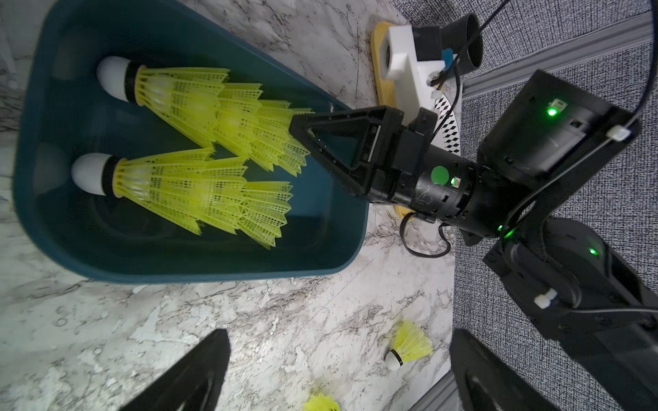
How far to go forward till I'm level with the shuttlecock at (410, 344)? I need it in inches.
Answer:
The forward offset of the shuttlecock at (410, 344) from the gripper's fingertips along the gripper's pointing direction is 7.4 inches.
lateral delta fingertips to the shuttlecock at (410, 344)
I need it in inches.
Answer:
The side-to-side move that centers the gripper on the shuttlecock at (410, 344) is 5.0 inches to the right.
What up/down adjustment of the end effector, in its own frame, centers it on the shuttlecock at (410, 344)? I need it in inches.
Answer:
In the gripper's frame, the shuttlecock at (410, 344) sits relative to its pointing line, up or down, at 11.0 inches down.
